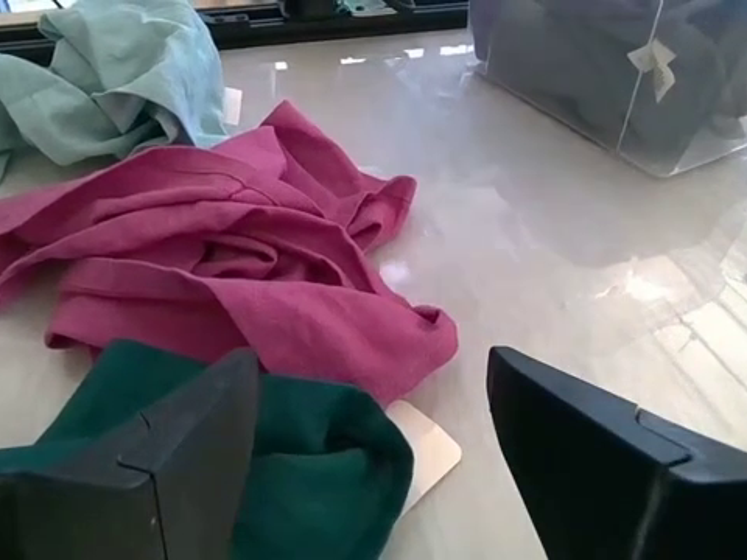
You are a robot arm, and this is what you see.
lateral gap from the gripper to the green towel near (288, 465): left 2.4 cm
forward distance from the fingertips along the approach axis to the green towel near (288, 465): 3.3 cm
